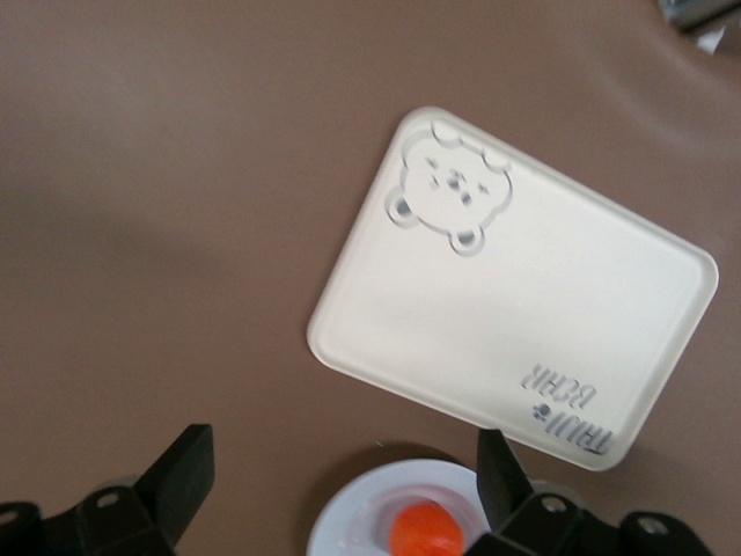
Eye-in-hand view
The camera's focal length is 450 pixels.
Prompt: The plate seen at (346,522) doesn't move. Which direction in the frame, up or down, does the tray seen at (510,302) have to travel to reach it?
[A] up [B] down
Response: [B] down

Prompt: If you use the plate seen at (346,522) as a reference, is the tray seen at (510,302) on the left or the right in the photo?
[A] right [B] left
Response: [A] right

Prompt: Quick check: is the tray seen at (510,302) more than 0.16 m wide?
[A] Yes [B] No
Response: [A] Yes

